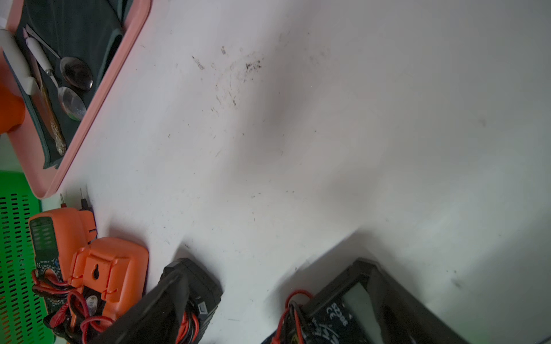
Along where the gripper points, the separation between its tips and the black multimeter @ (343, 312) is 0.6 inches.
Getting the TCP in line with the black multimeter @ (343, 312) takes 1.8 inches to the right and 2.1 inches down.
